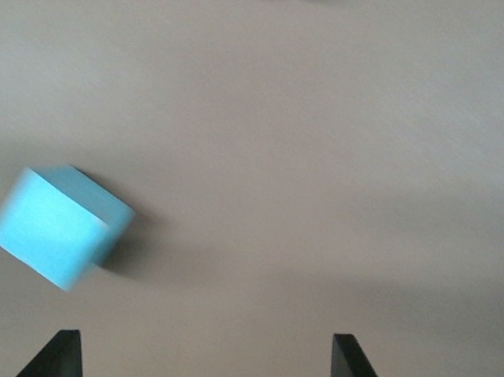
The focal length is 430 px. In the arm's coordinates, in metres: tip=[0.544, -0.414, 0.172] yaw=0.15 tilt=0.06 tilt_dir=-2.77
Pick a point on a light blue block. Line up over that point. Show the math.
Light blue block: at (58, 223)
Where the gripper would land: (235, 249)
Offset right in the image ≈ -0.113 m
Offset up in the image ≈ 0.032 m
Image right, in the arm's axes = (cos(yaw), sin(yaw)) = (cos(0.15), sin(0.15)) = (0.989, 0.149)
Image up, in the arm's axes = (-sin(yaw), cos(yaw)) = (-0.149, 0.989)
Move = offset right × image right + offset up × image up = -0.113 × (0.989, 0.149) + 0.032 × (-0.149, 0.989) = (-0.117, 0.015) m
Goal = tip + move = (0.544, -0.414) + (-0.117, 0.015) = (0.427, -0.399) m
Length of the move = √((-0.117)² + 0.015²) = 0.118 m
Already lined up (within 0.02 m)? 0.118 ≥ 0.02, so no
